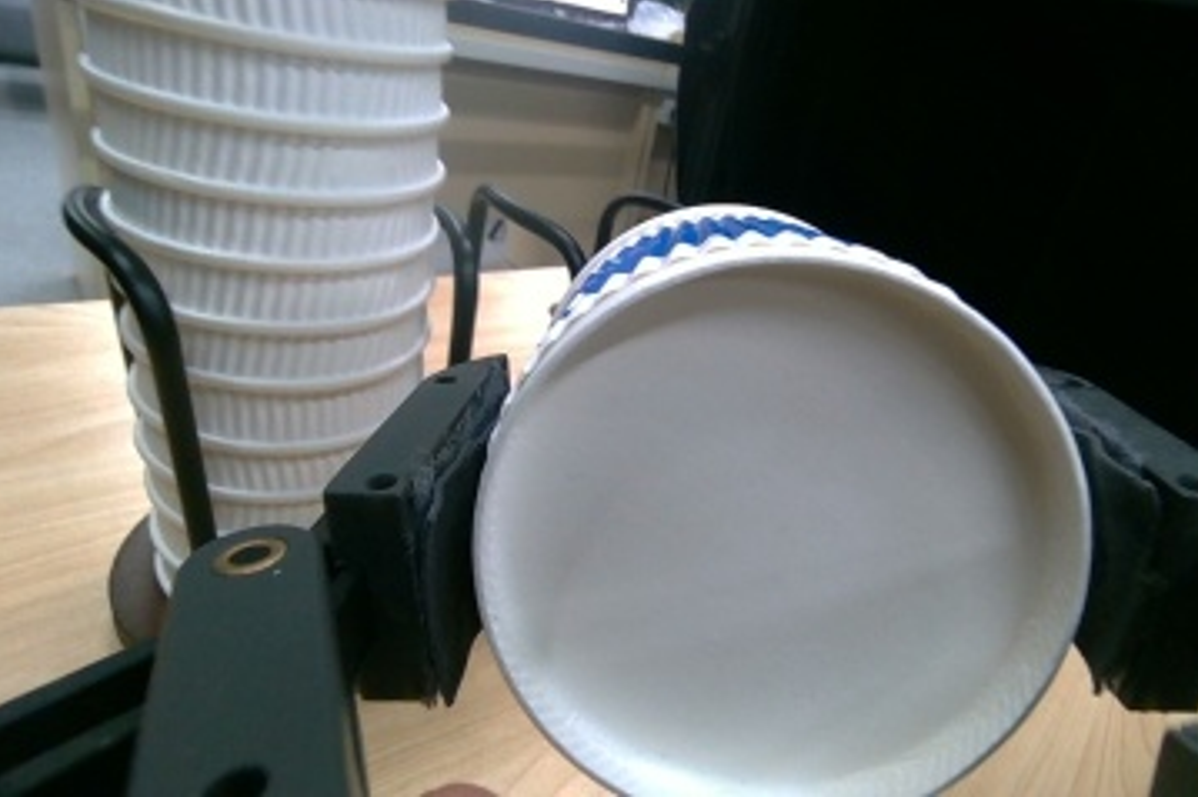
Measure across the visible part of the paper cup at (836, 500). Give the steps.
True size ≈ 6.5 cm
Endpoints: (482, 500), (1086, 500)
Apparent size = 1086 - 482 = 604 px
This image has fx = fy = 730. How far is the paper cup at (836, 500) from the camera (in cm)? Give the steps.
Depth = focal length · true size / apparent size = 730 · 6.5 / 604 = 7.9 cm
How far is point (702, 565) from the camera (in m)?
0.081
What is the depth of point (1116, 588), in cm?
7.9
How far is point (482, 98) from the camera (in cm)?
158.5
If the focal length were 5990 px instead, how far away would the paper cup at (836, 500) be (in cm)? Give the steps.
Depth = focal length · true size / apparent size = 5990 · 6.5 / 604 = 64.5 cm
